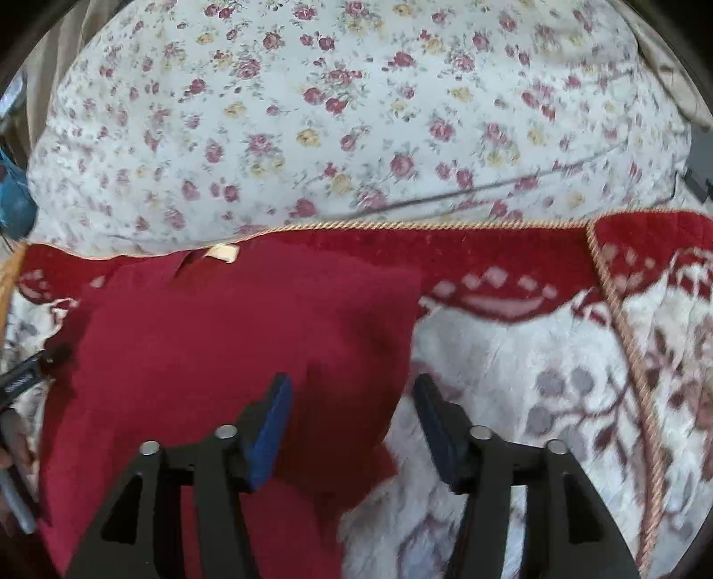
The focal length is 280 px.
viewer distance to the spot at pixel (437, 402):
9.5cm
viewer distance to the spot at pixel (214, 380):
15.1cm
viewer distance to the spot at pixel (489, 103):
21.4cm
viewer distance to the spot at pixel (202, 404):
14.0cm
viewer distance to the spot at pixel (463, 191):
25.5cm
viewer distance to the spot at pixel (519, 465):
6.3cm
